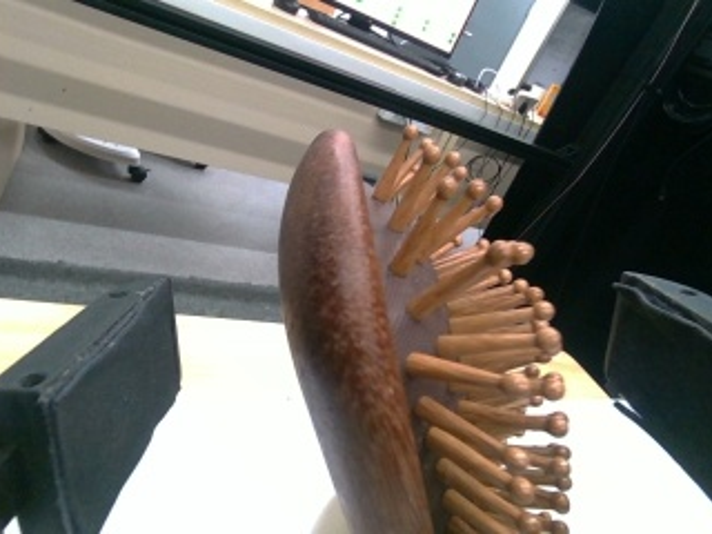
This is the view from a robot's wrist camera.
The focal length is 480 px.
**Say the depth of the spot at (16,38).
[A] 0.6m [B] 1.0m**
B

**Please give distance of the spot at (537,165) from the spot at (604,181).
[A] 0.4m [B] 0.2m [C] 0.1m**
B

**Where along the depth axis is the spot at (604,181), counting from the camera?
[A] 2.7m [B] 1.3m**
B

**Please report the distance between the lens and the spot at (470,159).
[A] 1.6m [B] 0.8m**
A

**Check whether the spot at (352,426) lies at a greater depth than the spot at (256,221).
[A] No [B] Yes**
A

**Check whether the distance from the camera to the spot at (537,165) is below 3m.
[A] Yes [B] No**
A

